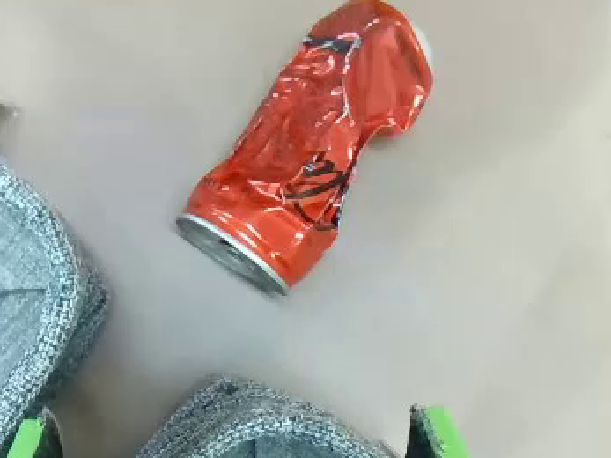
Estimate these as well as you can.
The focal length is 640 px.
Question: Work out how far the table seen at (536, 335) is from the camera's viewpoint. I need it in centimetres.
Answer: That's 29.8 centimetres.

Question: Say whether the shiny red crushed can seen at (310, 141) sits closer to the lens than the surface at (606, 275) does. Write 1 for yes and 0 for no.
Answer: 1

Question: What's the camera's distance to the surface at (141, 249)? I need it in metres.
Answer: It's 0.254 metres away.

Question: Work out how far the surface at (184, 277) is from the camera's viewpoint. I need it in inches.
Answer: I'd say 10.1 inches.

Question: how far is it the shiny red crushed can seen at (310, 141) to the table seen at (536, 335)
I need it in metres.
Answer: I'd say 0.152 metres.

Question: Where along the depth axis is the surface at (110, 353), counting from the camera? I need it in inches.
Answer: I'd estimate 9.6 inches.

